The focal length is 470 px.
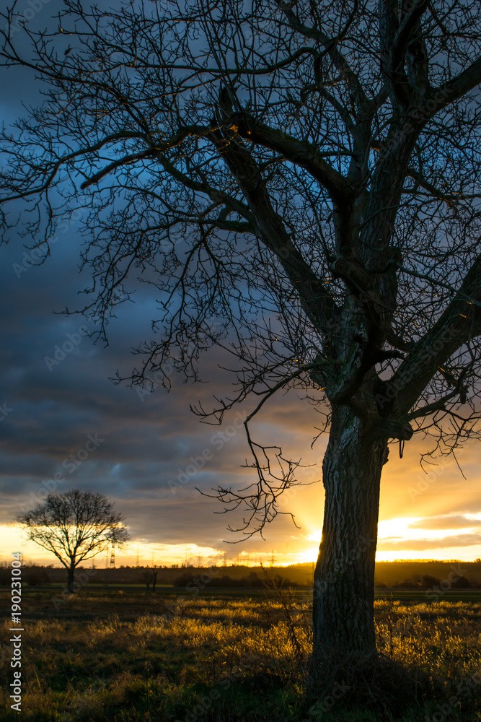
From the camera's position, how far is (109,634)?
1134 centimetres

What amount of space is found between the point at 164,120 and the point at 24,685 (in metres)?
7.06

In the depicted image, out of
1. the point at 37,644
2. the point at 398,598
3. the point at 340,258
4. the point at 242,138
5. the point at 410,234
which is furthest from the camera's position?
the point at 398,598

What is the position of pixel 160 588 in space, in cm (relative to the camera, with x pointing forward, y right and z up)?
(5594, -949, -2696)

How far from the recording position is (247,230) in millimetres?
6887

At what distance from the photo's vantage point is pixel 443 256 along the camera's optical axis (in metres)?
4.23

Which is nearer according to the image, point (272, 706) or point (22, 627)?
point (272, 706)

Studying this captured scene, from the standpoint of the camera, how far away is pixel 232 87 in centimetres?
325

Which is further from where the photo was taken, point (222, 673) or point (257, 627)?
point (257, 627)

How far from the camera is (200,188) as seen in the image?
6.44 metres

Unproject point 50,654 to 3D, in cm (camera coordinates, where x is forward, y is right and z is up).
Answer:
(852, -344, -529)

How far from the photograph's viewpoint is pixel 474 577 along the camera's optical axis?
67.4 meters

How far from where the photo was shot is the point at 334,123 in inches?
159

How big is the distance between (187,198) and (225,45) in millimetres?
3815

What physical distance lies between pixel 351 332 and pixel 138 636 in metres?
9.66

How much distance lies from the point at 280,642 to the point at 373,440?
11.6 feet

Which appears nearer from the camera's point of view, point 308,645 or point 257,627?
point 308,645

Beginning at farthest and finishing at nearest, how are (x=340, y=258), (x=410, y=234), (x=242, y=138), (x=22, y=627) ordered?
(x=22, y=627)
(x=410, y=234)
(x=242, y=138)
(x=340, y=258)

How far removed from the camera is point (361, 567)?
16.6 feet

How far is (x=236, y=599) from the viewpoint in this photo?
97.2ft

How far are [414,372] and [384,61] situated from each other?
325 cm

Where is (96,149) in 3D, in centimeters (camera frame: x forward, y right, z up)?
(609, -186, 272)

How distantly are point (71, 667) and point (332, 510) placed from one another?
5461 mm
